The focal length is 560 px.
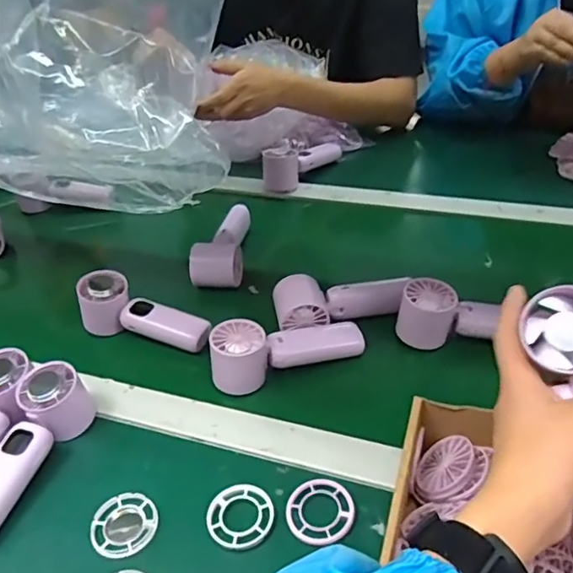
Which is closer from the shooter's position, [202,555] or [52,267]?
[202,555]

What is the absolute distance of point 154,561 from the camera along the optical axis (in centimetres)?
42.5

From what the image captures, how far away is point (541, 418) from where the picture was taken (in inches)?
12.75

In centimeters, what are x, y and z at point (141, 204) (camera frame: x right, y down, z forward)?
(-9.1, -5.2, 35.3)

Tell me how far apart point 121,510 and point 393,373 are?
11.77 inches

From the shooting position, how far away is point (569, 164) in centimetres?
84.0

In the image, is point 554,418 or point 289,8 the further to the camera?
point 289,8

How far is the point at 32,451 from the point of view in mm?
481

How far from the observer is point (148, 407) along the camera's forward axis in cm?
54.5

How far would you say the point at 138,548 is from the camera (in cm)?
43.5

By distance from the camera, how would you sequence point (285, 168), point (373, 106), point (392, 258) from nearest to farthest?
1. point (285, 168)
2. point (373, 106)
3. point (392, 258)

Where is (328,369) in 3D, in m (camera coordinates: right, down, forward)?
(0.044, 0.087, 0.588)

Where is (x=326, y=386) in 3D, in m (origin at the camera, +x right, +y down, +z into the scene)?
(0.041, 0.104, 0.586)

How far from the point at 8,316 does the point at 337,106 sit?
619mm

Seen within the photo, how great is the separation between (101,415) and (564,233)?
2.353 ft

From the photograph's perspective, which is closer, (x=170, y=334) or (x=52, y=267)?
(x=170, y=334)

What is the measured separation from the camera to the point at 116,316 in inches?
24.53

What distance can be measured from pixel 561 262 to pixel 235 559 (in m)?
0.714

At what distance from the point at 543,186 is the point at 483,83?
0.637ft

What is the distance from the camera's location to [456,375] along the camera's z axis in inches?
23.30

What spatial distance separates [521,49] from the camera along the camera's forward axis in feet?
2.646

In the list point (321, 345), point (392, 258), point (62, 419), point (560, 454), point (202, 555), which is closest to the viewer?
point (560, 454)

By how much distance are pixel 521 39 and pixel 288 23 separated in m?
0.442
